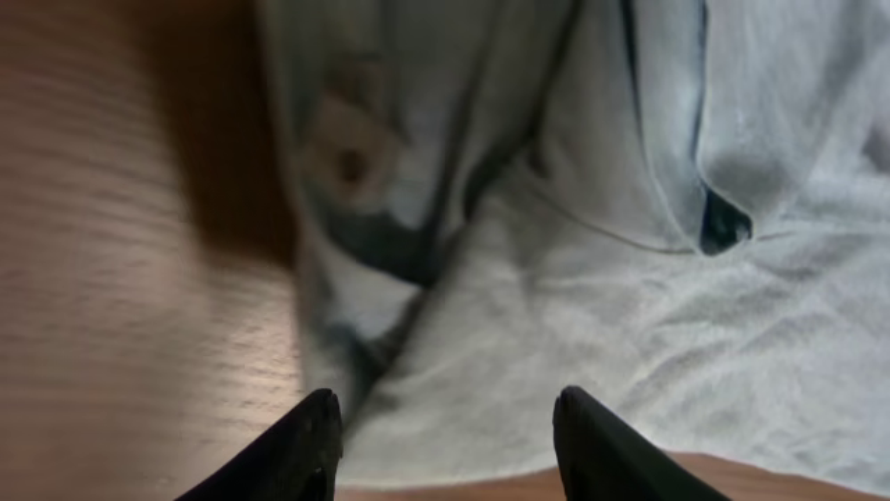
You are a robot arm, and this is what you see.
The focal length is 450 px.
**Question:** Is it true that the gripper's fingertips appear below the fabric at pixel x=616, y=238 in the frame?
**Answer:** Yes

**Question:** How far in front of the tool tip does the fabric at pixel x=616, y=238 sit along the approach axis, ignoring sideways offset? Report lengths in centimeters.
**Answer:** Roughly 5.5 cm

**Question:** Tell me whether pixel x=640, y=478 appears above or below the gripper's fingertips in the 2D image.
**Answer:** Below

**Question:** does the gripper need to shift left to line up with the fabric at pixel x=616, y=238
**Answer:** No

